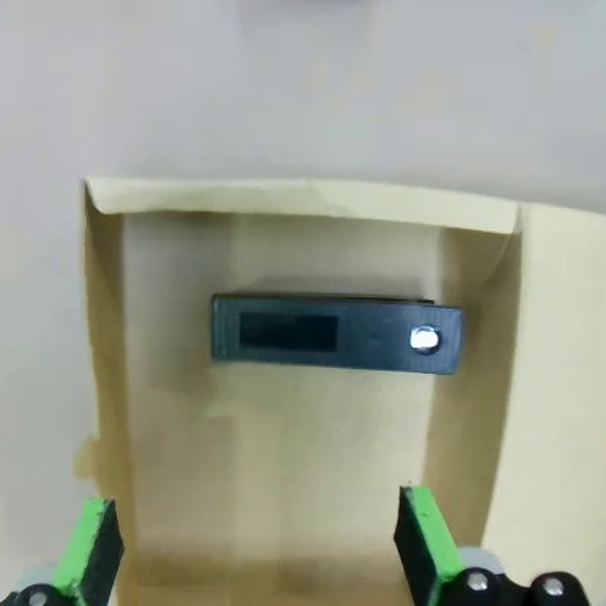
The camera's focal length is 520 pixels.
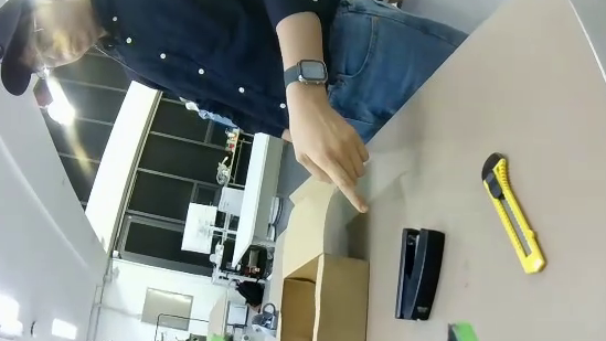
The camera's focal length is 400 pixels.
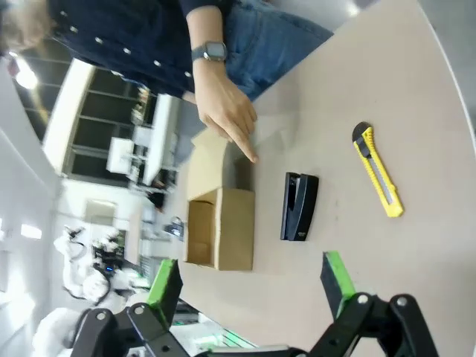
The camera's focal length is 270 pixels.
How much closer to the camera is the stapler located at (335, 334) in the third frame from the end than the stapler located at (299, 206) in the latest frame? 172 millimetres.
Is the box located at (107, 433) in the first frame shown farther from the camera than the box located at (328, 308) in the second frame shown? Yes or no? No.
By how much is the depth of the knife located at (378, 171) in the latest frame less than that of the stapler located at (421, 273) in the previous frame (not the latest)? 143 millimetres.
